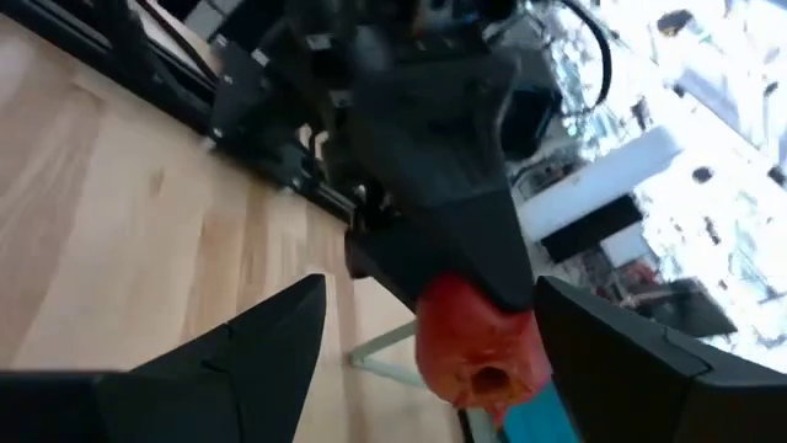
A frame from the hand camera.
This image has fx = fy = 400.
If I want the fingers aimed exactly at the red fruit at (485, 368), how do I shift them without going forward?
right: 1.6 centimeters and down: 2.6 centimeters

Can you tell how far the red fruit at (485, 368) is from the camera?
around 11.8 centimeters

